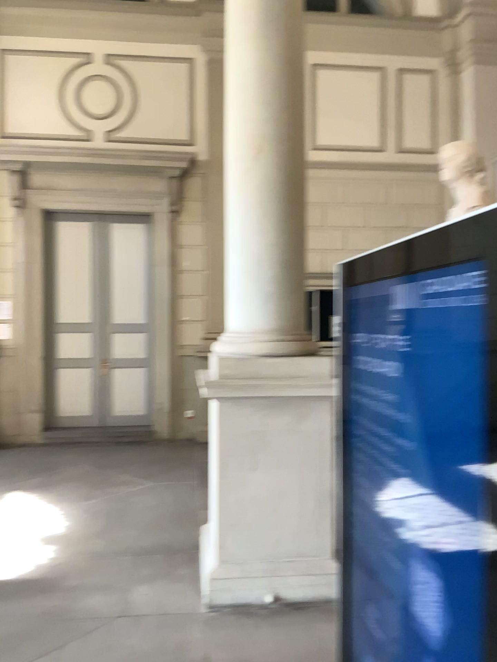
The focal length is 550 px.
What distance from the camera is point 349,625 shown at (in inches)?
48.4

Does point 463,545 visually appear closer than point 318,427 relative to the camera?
Yes

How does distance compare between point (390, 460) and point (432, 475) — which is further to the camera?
point (390, 460)

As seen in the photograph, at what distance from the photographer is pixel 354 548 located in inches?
47.7

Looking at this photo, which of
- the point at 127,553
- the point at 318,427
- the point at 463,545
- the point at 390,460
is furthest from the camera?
the point at 127,553

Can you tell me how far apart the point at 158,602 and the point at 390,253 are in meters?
2.99

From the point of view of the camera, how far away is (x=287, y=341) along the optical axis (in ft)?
11.2

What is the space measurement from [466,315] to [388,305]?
265 mm

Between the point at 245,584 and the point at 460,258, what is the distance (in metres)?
2.96

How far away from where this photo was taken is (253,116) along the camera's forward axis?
3416mm

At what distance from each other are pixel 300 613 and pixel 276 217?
2.35 meters

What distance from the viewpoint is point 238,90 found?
341 cm

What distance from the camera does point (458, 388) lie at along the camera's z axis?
792mm

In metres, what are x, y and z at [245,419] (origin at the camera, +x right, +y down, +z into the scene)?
(-0.01, 0.57, 3.29)

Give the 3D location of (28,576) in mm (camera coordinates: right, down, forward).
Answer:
(-1421, 1643, 3584)

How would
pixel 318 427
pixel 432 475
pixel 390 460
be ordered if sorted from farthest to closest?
pixel 318 427 > pixel 390 460 > pixel 432 475

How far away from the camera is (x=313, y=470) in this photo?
3346 millimetres

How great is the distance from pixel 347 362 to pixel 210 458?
2174 mm

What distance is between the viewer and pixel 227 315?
344 centimetres

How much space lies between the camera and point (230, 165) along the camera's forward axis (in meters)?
3.44

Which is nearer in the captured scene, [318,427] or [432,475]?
[432,475]

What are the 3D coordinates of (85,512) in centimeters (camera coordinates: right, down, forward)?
(-139, 161, 472)

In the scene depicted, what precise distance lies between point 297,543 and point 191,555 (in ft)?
3.27
